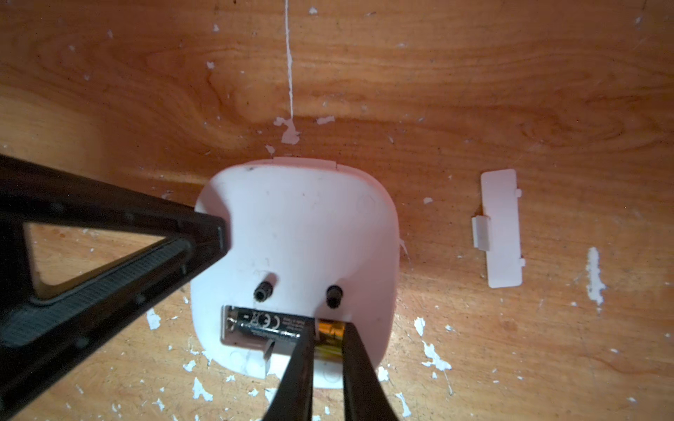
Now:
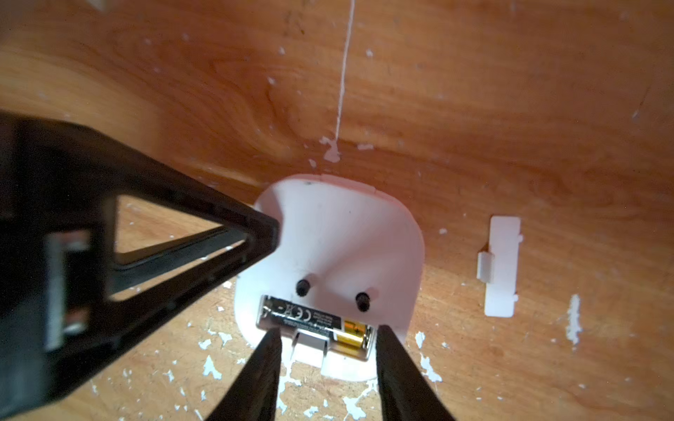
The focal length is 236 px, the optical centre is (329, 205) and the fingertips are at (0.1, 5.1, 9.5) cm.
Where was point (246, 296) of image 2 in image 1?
[205, 310]
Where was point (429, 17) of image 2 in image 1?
out of view
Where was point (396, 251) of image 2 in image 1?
[365, 232]
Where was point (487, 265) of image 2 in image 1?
[484, 230]
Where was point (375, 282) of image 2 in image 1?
[346, 272]
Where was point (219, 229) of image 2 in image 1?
[166, 240]
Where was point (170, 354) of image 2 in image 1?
[156, 381]
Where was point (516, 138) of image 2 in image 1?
[498, 75]
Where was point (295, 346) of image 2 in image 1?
[269, 358]
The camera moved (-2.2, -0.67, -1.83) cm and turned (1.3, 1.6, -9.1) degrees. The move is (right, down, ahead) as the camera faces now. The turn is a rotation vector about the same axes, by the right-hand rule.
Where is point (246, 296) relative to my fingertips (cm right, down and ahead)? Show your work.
Match in image 1: (205, 310)
Lens distortion: small
Corrected for the turn = (205, 310) rotated by (-1.3, -1.6, 9.1) degrees = (179, 296)
Shift in x = 179 - 246 = -67 px
Pixels from centre = 179 - 329 = -150 px
Depth = (focal length * move right - pixels from centre * move ahead) / shift = (236 * (-2.2) - (-150) * (-1.83)) / (-67) = (-519.2 - 274.5) / (-67) = -793.7 / (-67) = 11.8 cm
Right of the camera ≈ -4.2 cm
Down from the camera ≈ 4.2 cm
From the fingertips = (right, down, depth) - fingertips = (-4.2, 4.2, 11.8) - (0.1, 5.1, 9.5) = (-4.3, -0.9, 2.3) cm
Would the fingertips close on that exact spot? no
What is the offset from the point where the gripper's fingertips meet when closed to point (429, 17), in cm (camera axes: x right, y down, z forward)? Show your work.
Match in image 1: out of view, so can't triangulate
Depth by eye ≈ 14.4 cm
Right of the camera ≈ 6.1 cm
Down from the camera ≈ -10.7 cm
From the fingertips = (right, down, depth) - fingertips = (6.1, -10.7, 14.4) - (0.1, 5.1, 9.5) = (6.0, -15.8, 4.9) cm
Would the fingertips close on that exact spot? no
